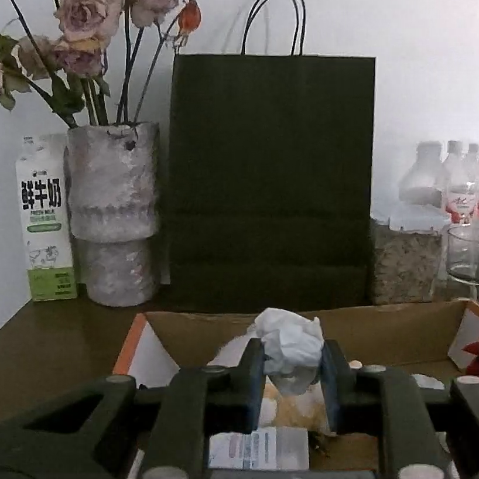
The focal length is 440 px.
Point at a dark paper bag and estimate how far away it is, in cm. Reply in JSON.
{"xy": [270, 184], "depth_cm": 53.4}
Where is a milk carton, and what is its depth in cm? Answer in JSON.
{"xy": [43, 219], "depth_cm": 53.4}
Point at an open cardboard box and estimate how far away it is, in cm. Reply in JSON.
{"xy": [386, 331], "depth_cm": 42.5}
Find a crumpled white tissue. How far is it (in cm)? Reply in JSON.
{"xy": [289, 347], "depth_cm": 13.6}
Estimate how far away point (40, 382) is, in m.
0.38
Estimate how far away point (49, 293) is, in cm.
55.8
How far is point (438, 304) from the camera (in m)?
0.43
